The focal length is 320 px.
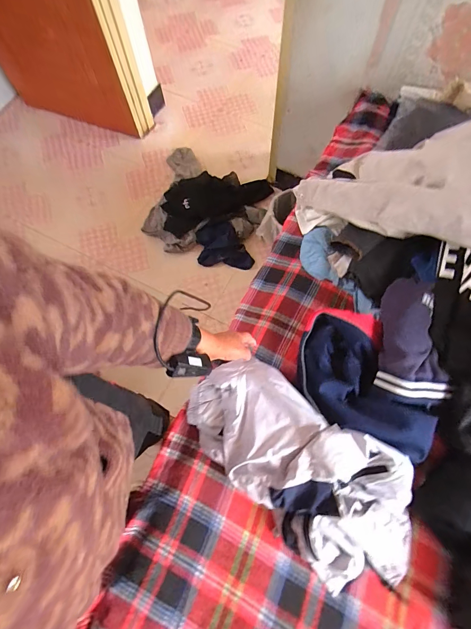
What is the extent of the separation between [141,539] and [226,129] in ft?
5.431

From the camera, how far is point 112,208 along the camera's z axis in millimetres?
1588

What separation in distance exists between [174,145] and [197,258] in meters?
0.658

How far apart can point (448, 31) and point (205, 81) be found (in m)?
1.246

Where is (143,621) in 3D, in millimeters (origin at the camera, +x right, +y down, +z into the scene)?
(-156, 524, 576)

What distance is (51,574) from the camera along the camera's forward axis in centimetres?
21.4

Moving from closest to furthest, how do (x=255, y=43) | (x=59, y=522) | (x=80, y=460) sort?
(x=59, y=522) → (x=80, y=460) → (x=255, y=43)

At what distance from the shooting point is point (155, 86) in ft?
4.895

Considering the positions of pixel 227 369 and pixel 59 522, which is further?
pixel 227 369

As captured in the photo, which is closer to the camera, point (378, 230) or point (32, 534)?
point (32, 534)

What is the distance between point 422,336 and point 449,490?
0.942 ft

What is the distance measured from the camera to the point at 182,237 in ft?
4.498

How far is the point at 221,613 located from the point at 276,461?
282mm

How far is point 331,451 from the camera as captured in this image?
1.830 ft

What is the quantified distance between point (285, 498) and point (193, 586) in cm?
23.3

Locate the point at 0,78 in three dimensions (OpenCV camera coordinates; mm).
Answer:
(-1160, -1183, 1549)

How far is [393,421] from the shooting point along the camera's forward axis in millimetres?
615

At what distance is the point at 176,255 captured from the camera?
1.387m

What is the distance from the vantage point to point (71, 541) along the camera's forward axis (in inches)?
9.02

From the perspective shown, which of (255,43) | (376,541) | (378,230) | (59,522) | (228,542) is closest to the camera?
(59,522)

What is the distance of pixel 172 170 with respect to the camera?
1.548 m

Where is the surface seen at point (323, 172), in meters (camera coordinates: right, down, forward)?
(0.261, -0.421, 0.897)

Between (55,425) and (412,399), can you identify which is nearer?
(55,425)
